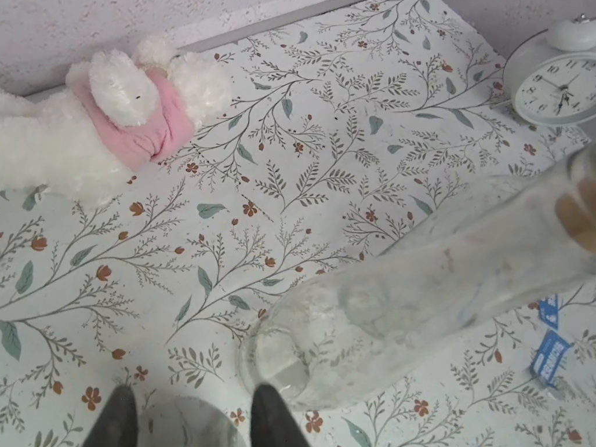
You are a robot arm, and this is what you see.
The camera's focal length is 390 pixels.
The depth of the spot at (313, 273) is 0.425 meters.
Seen from the camera, the spot at (214, 51) lies at a depth of 0.511 meters.
Seen from the camera, the spot at (423, 110) lies at a depth of 0.568 meters.
The distance from the camera to the spot at (455, 40) is 0.651 meters.
